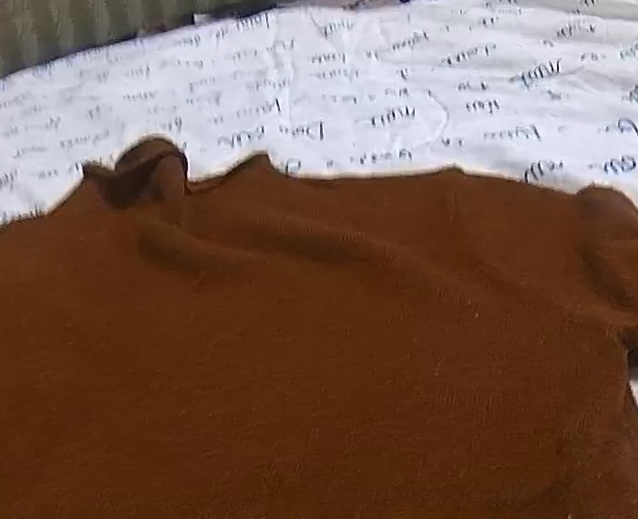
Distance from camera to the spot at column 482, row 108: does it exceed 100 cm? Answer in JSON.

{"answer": false}

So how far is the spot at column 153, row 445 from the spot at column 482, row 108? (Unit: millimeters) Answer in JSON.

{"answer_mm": 333}

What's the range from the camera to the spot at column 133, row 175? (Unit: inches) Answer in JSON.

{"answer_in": 15.2}

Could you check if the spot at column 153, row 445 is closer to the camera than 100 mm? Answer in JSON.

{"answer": false}

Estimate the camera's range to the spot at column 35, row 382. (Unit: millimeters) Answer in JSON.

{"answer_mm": 256}

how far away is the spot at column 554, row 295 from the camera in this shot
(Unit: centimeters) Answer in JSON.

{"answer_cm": 24.6}

